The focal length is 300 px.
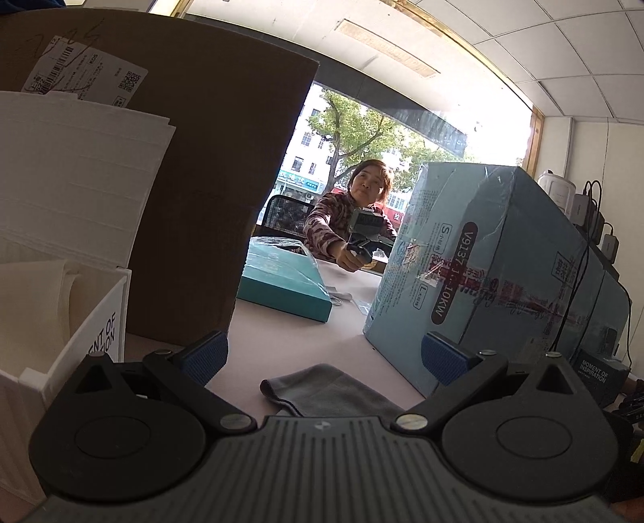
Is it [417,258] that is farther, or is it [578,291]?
[578,291]

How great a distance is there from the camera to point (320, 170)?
3506 mm

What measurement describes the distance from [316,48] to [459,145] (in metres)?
2.150

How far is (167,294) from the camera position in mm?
235

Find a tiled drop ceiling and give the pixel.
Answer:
(564, 52)

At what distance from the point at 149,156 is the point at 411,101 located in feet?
13.351

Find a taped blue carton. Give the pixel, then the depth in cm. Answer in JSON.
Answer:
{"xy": [503, 258], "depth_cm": 28.3}

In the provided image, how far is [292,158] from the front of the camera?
3426 mm

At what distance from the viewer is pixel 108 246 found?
142 millimetres

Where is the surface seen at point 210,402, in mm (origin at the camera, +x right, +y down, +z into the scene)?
(-29, 36, 67)

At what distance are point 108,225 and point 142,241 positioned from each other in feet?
0.238

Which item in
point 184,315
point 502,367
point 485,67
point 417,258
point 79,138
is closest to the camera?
point 502,367

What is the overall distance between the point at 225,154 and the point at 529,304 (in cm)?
40.1

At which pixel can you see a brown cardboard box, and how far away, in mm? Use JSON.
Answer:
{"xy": [209, 169], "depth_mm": 215}

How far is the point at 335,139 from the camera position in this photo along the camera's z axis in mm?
3435

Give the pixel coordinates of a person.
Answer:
(331, 216)

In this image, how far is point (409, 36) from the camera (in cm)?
214.2

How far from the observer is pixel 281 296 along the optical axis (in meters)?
0.436

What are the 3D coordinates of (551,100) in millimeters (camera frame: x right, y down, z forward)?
(2150, -1533, 1909)

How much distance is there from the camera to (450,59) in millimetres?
2247

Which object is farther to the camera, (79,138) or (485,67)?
(485,67)
